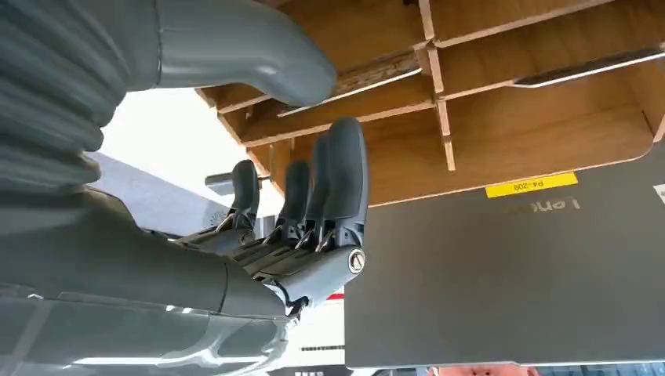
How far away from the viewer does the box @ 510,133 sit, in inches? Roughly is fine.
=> 7 in
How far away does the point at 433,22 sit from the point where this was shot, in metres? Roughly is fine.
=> 0.14 m
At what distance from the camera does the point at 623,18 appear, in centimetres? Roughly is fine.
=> 14 cm
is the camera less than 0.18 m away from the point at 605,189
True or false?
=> False
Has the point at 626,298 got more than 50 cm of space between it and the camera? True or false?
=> False
